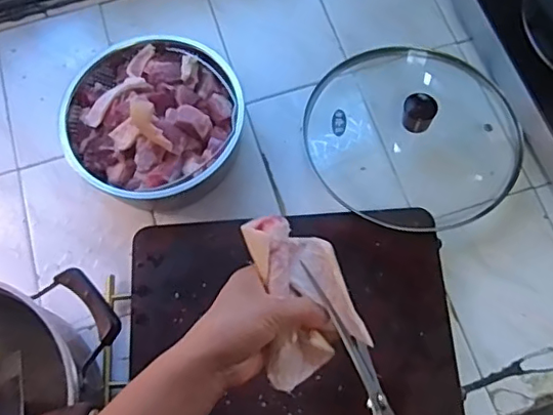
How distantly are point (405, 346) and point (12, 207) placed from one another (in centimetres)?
49.4

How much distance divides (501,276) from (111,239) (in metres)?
0.457

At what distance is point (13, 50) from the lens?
78.5 centimetres

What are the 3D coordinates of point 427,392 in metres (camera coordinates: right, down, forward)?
(0.155, 0.190, 0.585)

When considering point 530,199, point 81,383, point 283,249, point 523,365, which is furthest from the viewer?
point 530,199

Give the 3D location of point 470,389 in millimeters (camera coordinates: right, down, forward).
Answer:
(207, 194, 608)

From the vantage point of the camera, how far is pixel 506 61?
0.728 metres

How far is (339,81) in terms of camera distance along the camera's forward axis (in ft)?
2.416

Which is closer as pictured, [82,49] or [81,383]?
[81,383]

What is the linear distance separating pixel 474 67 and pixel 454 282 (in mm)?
289

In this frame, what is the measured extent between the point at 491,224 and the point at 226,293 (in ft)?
1.224

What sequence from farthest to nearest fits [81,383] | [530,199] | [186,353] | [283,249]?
[530,199]
[81,383]
[283,249]
[186,353]

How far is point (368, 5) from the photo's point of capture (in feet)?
2.763

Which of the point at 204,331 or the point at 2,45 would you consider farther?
the point at 2,45

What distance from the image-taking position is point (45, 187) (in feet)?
2.357

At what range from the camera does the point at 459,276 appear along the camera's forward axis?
65.6 cm

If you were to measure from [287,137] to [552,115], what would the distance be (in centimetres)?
39.6

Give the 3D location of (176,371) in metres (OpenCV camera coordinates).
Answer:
(-0.069, 0.113, 0.397)

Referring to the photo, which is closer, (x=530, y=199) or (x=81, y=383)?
(x=81, y=383)

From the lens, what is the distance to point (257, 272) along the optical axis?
455 mm

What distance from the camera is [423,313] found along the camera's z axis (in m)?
0.622

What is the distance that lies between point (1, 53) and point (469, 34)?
628 millimetres

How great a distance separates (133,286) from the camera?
64.7cm
